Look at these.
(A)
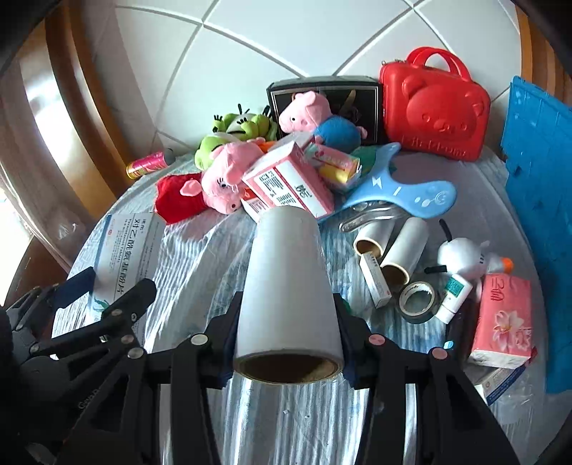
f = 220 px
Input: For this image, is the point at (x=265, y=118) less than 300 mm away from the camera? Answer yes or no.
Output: No
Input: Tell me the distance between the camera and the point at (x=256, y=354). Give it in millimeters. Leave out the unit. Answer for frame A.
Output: 73
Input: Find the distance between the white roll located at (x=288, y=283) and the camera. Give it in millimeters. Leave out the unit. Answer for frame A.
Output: 96
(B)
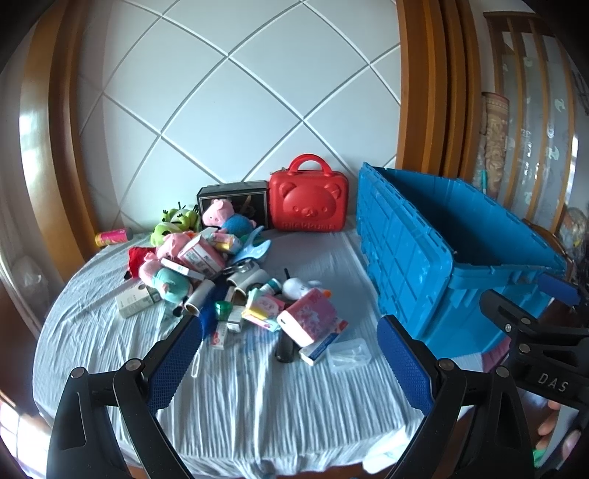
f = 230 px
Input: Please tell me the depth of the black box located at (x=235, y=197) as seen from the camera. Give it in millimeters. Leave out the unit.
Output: 825
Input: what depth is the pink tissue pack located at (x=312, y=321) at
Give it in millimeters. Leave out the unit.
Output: 451
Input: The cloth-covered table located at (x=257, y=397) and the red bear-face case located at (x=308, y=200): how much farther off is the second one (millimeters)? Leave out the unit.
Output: 435
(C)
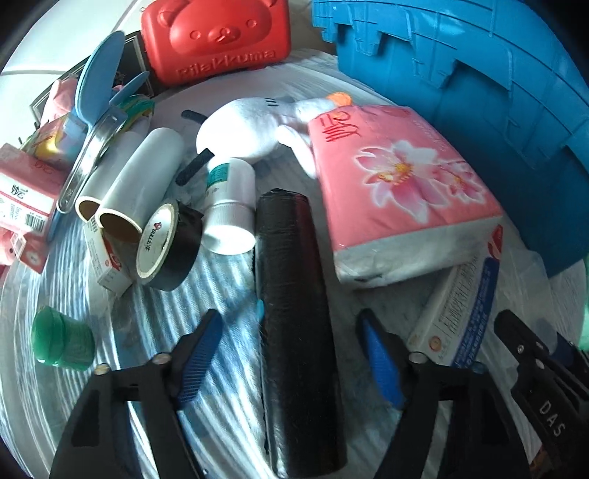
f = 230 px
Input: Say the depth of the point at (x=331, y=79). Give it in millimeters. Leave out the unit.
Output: 313
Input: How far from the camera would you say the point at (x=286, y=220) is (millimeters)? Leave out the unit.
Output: 116
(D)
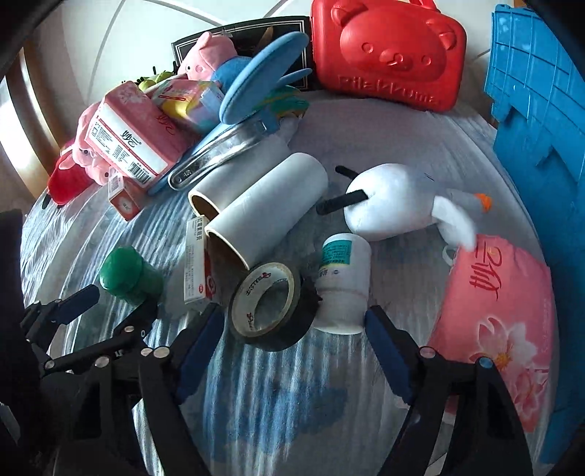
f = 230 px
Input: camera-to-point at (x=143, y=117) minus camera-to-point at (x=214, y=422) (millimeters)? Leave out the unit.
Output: 53
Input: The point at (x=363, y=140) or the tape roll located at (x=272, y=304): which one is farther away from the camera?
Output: point at (x=363, y=140)
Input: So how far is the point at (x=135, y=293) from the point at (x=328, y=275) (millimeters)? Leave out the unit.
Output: 138
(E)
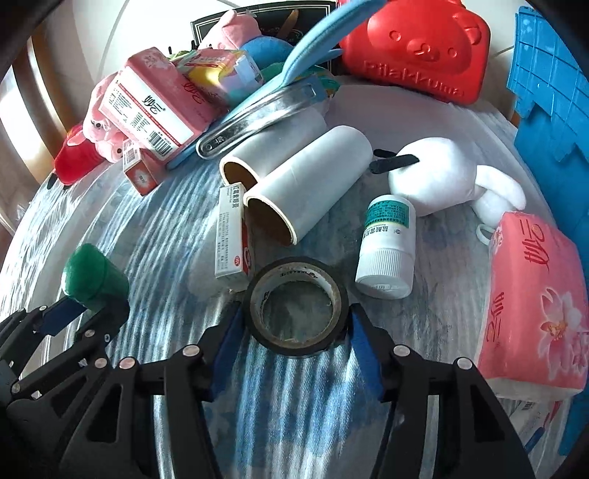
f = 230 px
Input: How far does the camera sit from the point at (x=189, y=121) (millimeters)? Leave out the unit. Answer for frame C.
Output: 249
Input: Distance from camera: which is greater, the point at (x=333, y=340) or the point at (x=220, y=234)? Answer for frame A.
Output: point at (x=220, y=234)
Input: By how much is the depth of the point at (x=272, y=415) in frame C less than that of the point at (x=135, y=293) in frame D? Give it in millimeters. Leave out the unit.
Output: 64
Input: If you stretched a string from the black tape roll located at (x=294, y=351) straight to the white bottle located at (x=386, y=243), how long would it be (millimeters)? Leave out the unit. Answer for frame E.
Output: 74
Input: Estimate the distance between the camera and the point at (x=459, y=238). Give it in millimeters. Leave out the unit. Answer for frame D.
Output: 121
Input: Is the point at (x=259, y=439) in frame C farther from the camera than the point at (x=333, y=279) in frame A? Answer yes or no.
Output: No
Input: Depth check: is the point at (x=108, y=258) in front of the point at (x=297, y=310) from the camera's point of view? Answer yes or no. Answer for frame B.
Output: No
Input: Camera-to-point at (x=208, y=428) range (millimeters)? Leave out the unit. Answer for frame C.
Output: 91
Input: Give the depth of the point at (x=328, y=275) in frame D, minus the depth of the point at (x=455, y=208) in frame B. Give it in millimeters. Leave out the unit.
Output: -542
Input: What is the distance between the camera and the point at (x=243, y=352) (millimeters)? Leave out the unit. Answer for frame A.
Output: 75
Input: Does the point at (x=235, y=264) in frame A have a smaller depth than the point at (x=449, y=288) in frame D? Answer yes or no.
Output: No
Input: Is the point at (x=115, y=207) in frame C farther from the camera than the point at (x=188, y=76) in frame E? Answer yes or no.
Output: No
